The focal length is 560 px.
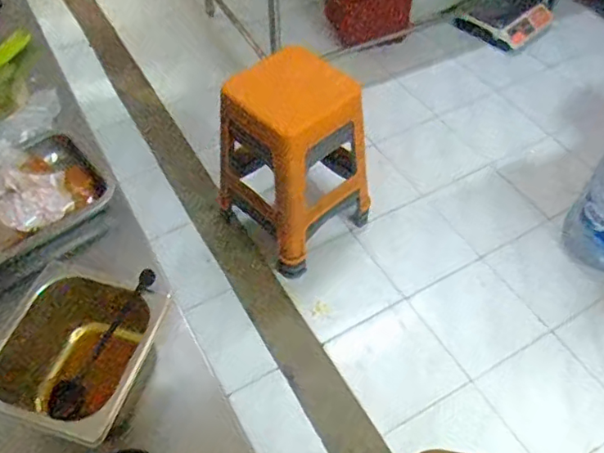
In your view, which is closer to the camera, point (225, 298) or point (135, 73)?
point (225, 298)

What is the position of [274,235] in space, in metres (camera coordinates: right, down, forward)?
(-0.087, 0.030, 1.758)

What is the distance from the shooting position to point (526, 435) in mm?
1515

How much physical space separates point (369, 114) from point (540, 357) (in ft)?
3.445

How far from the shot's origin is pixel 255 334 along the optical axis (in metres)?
1.674

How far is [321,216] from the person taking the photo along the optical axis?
178.4 cm

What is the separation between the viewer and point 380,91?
2160 millimetres

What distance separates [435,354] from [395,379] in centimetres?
15.0

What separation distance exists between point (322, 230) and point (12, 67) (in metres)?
1.049

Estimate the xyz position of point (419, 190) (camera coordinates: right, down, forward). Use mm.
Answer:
(442, -137, 2096)

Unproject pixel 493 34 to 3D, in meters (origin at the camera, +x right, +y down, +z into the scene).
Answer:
(0.891, -0.891, 2.584)

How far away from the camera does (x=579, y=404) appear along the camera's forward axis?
1.561 meters

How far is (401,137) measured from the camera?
7.125ft

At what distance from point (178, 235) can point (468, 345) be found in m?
1.009

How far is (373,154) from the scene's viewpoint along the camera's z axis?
2.063m

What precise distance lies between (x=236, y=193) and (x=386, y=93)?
80.6 cm

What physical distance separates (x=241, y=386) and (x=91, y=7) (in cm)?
191.8

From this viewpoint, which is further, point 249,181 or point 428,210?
point 428,210

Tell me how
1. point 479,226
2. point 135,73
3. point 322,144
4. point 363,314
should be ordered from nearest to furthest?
point 322,144 < point 363,314 < point 479,226 < point 135,73

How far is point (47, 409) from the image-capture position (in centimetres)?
64.7

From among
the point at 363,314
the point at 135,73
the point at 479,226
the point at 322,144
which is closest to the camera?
the point at 322,144

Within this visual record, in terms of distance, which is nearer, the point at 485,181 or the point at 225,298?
the point at 225,298

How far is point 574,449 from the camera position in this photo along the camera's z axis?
1498mm
